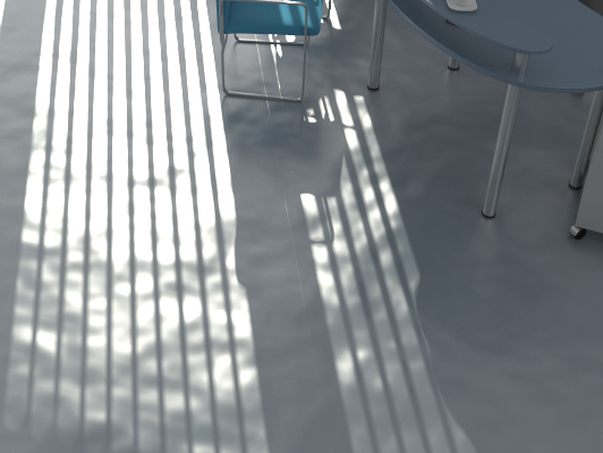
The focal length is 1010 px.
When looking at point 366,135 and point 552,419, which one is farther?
point 366,135

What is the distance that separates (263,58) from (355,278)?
164 cm

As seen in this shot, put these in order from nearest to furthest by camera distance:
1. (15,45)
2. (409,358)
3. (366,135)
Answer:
1. (409,358)
2. (366,135)
3. (15,45)

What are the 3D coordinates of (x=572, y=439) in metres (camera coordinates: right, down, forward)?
(0.96, 0.76, 3.51)

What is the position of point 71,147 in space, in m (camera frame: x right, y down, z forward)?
(-1.03, -0.36, 4.64)

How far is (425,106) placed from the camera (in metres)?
4.98

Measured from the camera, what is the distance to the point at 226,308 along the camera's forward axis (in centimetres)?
393

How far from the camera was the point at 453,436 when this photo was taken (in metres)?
3.51

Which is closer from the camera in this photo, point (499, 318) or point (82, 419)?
point (82, 419)

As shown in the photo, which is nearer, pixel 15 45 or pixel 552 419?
pixel 552 419

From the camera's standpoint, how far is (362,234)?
168 inches

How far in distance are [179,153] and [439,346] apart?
1.56 metres

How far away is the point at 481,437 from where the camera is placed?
3.51m

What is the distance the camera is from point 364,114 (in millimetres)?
4909

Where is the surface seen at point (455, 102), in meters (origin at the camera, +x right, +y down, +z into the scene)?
(0.77, -0.62, 5.01)

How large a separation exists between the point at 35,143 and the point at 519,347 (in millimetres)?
2351

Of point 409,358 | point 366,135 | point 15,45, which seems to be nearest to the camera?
point 409,358

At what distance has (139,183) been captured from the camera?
4.47 m

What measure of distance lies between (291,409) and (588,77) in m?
1.71

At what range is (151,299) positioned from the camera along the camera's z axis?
396cm

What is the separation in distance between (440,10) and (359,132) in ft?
3.31

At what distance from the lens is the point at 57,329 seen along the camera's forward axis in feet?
12.6

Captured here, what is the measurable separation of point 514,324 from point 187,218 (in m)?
1.44
